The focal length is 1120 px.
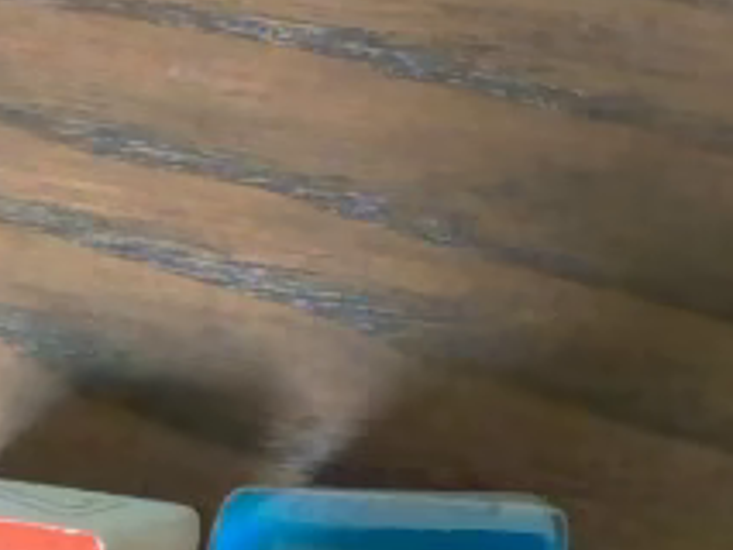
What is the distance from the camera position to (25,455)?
0.132 meters

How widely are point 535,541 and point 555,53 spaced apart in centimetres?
6.5

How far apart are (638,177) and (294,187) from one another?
3.9 cm

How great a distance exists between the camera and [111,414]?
131 millimetres

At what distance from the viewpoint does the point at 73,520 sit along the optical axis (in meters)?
0.104

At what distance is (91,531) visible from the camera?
3.90 inches

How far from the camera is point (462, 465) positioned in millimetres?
125

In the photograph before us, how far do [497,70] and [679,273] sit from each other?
0.031m

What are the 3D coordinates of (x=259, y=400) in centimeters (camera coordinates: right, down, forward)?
(-1.2, 1.5, 12.9)

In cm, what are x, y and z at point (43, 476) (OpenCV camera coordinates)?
(-3.8, 2.4, 13.1)

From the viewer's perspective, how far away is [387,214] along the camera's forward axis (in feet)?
0.425

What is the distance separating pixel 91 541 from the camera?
99 millimetres

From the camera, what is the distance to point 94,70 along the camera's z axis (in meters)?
0.137

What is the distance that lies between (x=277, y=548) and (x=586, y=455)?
4.8cm

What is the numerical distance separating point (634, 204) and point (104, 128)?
0.063 metres

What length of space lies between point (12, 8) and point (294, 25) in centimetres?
3.6

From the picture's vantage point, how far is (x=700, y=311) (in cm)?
12.3

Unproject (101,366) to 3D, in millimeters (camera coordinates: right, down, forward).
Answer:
(-31, 11, 132)
